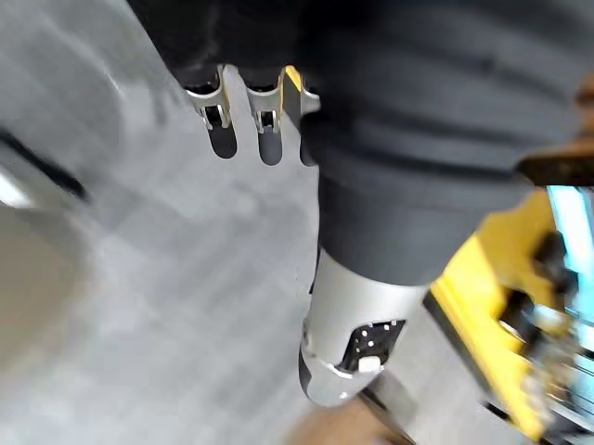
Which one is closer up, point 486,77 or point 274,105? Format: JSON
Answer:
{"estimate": "point 486,77"}
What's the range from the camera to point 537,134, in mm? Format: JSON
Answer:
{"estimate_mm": 57}
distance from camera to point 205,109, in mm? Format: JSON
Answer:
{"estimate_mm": 141}
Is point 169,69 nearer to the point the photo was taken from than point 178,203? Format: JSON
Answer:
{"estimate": true}
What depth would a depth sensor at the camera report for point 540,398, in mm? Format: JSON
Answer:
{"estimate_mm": 907}
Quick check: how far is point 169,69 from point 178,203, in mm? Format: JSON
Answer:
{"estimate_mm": 527}
